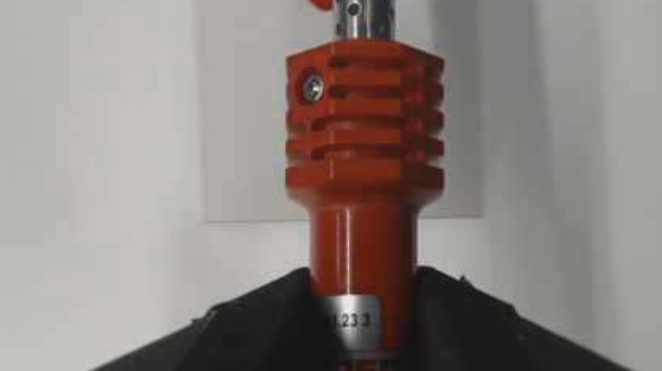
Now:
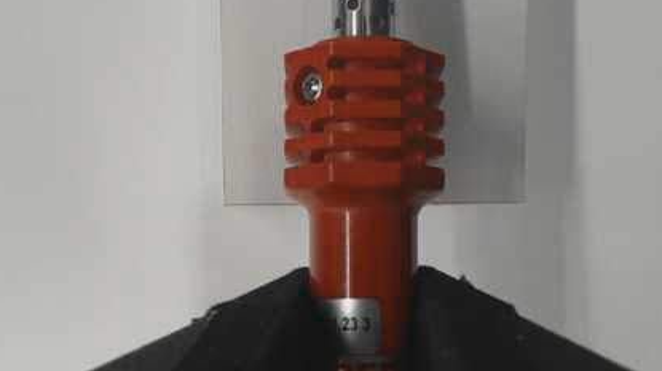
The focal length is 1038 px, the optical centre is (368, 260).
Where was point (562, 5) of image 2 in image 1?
[517, 35]
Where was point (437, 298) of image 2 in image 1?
on the gripper
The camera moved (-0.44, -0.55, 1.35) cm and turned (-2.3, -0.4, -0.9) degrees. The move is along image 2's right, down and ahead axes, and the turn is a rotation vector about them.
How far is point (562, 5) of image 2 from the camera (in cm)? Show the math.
Same point in image 1: (517, 35)
Lens distortion: small
Corrected for the turn = (517, 35) rotated by (2.3, 0.4, 0.9) degrees = (530, -7)
Shift in x = 530 - 562 = -32 px
Pixels from centre = 530 - 368 = 162 px
Depth = (focal length * move right - pixels from centre * move ahead) / shift = (1038 * (-0.44) - 162 * 1.35) / (-32) = (-456.72 - 218.7) / (-32) = -675.42 / (-32) = 21.1 cm
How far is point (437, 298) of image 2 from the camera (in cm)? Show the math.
Same point in image 1: it moves with the camera, so can't triangulate
Depth by eye ≈ 13.7 cm
